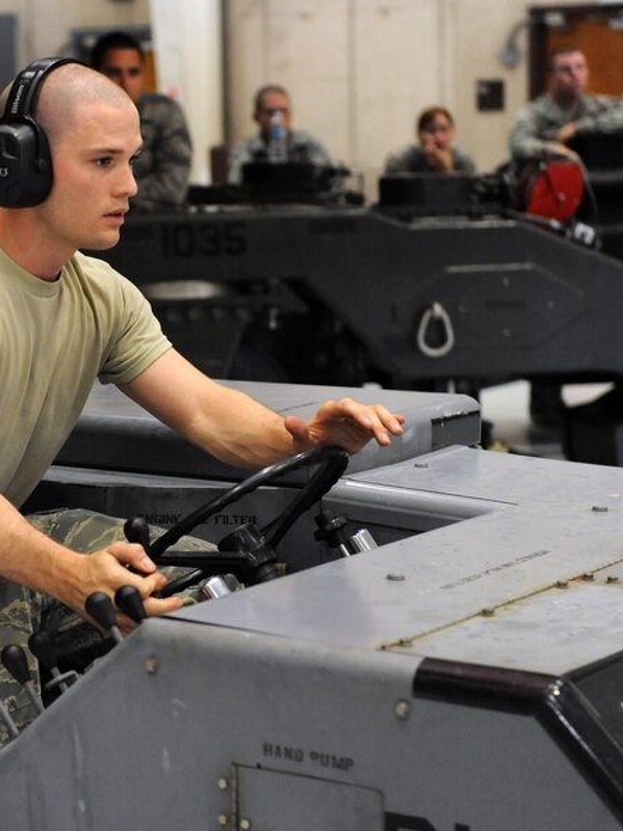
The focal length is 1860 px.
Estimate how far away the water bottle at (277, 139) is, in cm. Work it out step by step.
Opposite edges: (277, 110), (277, 162)
Real size ≈ 27.4 cm
Apparent size = 162 - 110 = 52 px
Distance = focal length × real size / apparent size = 1860 × 27.4 / 52 = 980.1 cm
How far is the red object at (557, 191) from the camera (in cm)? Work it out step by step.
Opposite edges: (561, 158), (561, 224)
Real size ≈ 26.0 cm
Apparent size = 224 - 158 = 66 px
Distance = focal length × real size / apparent size = 1860 × 26.0 / 66 = 732.7 cm
